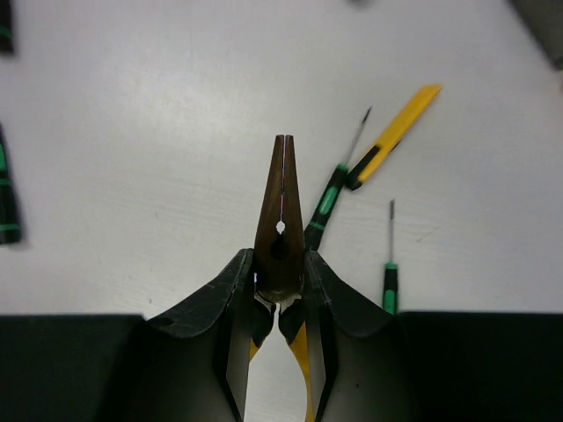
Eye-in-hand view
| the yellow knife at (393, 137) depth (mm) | 258 |
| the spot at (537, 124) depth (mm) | 265 |
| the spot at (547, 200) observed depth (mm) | 266 |
